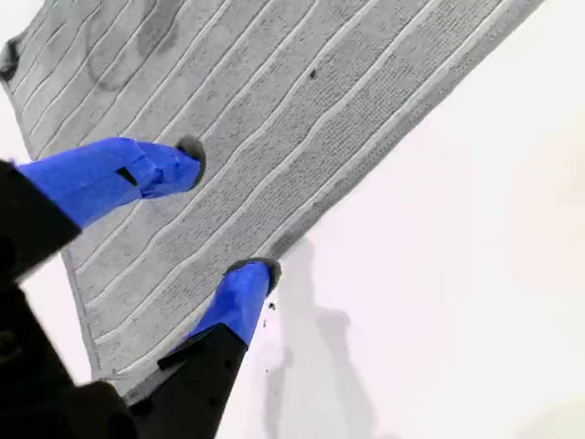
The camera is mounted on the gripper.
**Determine whether the towel seen at (275, 110) is positioned at a distance of less than 90 mm from the camera. Write 1 for yes and 0 for no.**
0

**Estimate depth: the spot at pixel (494, 346). [mm] Reply in plain English.**
It's 155 mm away.

**What depth would a depth sensor at the camera report for the spot at pixel (40, 283) (mm)? Reply in plain English.**
It's 302 mm away.

